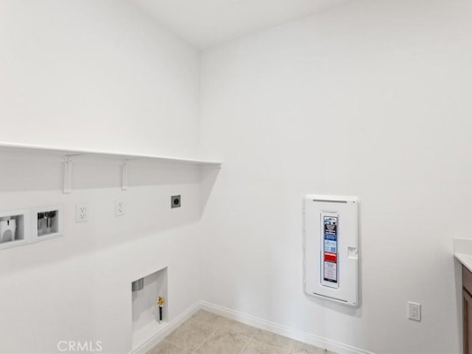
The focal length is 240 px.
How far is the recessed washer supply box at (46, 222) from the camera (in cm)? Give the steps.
Endpoints: (46, 206), (46, 239)
Real span ~ 18.2 cm
Apparent span = 239 - 206 = 33 px
Distance = focal length * real span / apparent span = 240 * 18.2 / 33 = 132.4 cm
